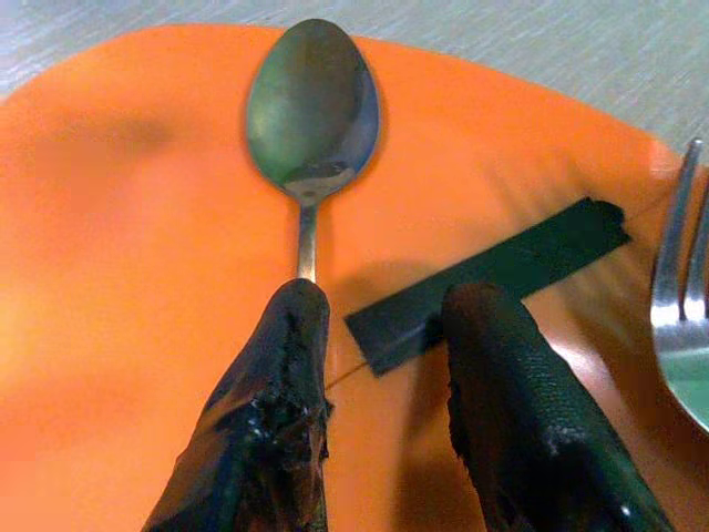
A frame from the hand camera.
closer to camera: pixel (174, 275) or pixel (157, 37)? Use a full sentence. Between pixel (174, 275) and pixel (157, 37), the one more in the foreground is pixel (174, 275).
closer to camera: pixel (103, 112) or pixel (300, 425)? Use a full sentence. Between pixel (103, 112) and pixel (300, 425), the one more in the foreground is pixel (300, 425).
closer to camera: pixel (551, 293) or pixel (541, 58)? Use a full sentence. Between pixel (551, 293) and pixel (541, 58), the one more in the foreground is pixel (551, 293).
Can you tell how far pixel (188, 256) is from the camera? Use a full sentence. The distance between the camera and pixel (188, 256) comes out to 4.6 inches.
Let me check the distance from pixel (551, 293) to pixel (300, 425). Use a full sentence. Taking depth into account, pixel (551, 293) and pixel (300, 425) are 2.8 inches apart.
